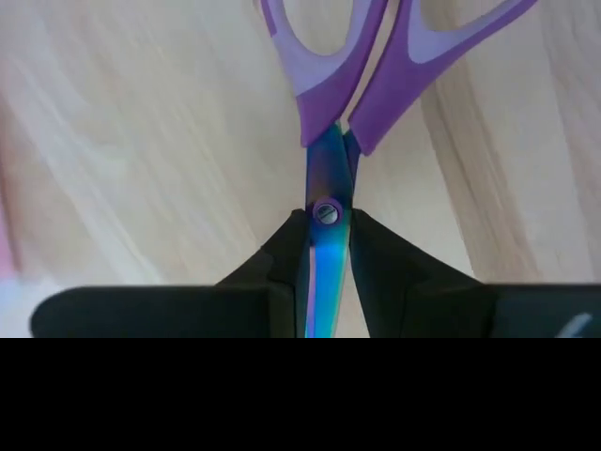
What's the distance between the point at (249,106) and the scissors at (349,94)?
6.0 cm
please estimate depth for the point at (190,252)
16.4 cm
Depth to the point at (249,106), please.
13.4 cm
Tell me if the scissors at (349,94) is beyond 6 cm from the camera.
yes
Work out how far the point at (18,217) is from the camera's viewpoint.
17.7 cm
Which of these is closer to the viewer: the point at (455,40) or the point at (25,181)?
the point at (455,40)
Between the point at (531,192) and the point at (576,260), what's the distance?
3.8 cm
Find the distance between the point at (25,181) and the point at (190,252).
10.2 cm
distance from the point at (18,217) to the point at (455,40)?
23.8 cm
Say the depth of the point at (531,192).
12.5 cm
